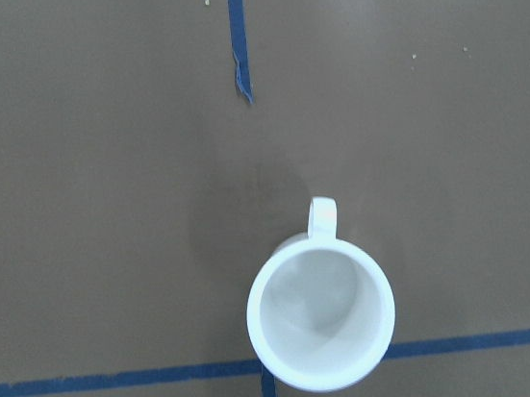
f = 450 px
From this photo, how wide is the cup?
[A] 2.1 cm
[B] 7.5 cm
[C] 4.0 cm
=> B
From the camera, how far is the cup?
[A] 28.9 cm
[B] 44.7 cm
[C] 107.0 cm
[D] 69.1 cm
=> A
